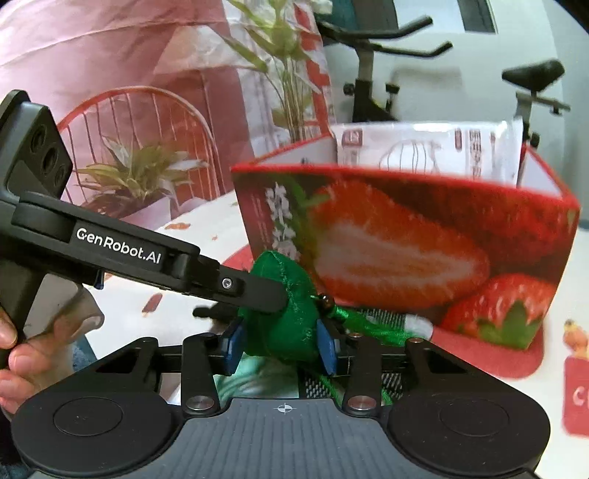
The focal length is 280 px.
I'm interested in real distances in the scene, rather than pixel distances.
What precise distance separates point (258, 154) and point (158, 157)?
0.28m

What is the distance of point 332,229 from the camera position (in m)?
0.22

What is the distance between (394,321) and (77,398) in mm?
218

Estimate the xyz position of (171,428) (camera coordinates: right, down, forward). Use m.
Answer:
(-0.025, 0.039, 0.050)

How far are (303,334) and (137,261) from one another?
9.1 cm

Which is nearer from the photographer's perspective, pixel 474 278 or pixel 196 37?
pixel 474 278

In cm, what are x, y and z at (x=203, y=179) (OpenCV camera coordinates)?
(-17.8, -17.3, 58.3)

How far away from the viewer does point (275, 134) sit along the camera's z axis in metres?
0.70

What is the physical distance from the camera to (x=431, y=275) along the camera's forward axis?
17.9cm

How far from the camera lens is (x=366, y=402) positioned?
0.06 meters

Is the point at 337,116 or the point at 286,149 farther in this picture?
the point at 337,116

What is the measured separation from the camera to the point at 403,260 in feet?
0.62

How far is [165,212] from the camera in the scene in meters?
0.53

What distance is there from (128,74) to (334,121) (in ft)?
2.24

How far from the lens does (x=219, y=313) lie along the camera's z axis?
0.830 feet

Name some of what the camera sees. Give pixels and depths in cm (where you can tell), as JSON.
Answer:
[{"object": "red wire chair", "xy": [155, 122]}, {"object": "strawberry box", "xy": [405, 251], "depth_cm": 18.4}]

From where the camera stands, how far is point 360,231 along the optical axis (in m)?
0.20

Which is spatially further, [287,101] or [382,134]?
[287,101]
